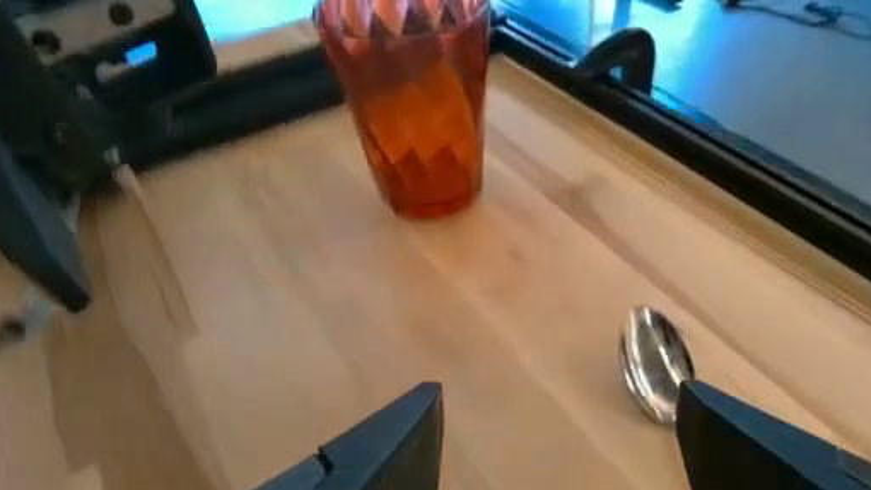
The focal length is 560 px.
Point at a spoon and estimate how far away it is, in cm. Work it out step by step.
Location: (658, 364)
Edge pixels: (623, 377), (687, 353)
Apparent span = √((687 − 623)² + (377 − 353)²) = 68 px
Physical span ≈ 3.2 cm
Distance from the camera = focal length × physical span / apparent span = 560 × 3.2 / 68 = 26.4 cm
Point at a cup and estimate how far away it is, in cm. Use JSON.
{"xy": [407, 45], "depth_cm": 26.5}
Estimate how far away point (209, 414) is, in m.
0.252
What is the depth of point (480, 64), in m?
0.297
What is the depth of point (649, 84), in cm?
44.9
